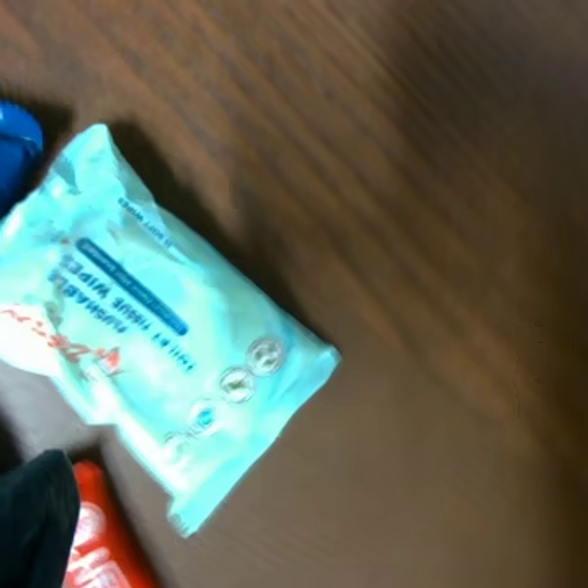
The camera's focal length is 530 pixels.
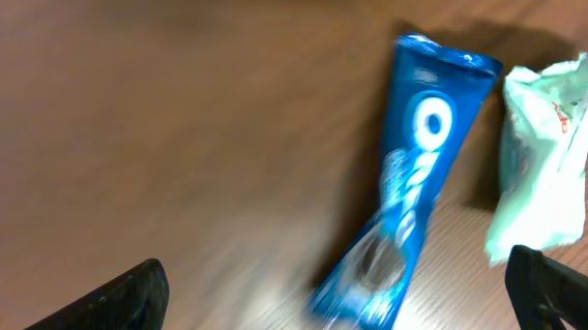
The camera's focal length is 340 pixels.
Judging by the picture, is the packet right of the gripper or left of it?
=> Right
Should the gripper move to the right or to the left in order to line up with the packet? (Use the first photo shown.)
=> Left
